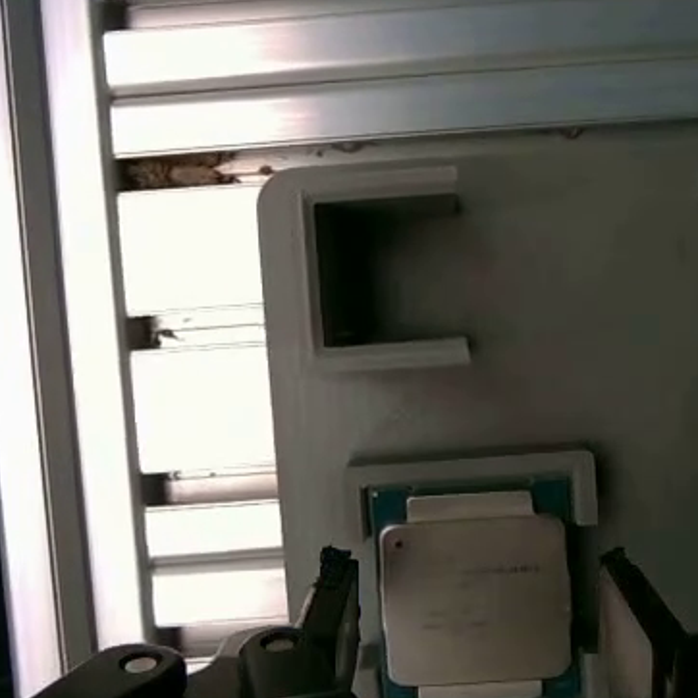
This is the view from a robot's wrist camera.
[INFO] the small square silvery-grey cpu near 475,592 width across: 1.7 inches
[INFO] range to the small square silvery-grey cpu near 475,592: 6.8 inches
